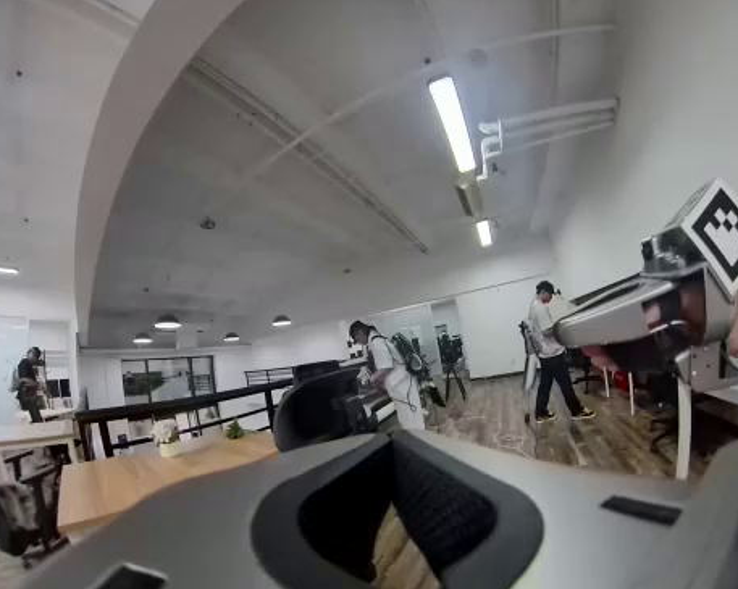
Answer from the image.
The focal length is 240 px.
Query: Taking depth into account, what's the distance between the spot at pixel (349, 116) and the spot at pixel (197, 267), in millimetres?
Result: Approximately 4133 mm.
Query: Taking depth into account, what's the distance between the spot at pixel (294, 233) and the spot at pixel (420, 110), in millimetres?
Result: Approximately 2822 mm.
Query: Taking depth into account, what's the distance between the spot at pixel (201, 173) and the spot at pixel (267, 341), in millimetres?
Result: Approximately 4371 mm.
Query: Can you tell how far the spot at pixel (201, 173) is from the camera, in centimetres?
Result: The spot at pixel (201, 173) sits about 237.9 cm away.
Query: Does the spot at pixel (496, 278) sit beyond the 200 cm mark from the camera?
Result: yes
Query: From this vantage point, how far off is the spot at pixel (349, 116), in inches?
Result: Its depth is about 82.7 in.
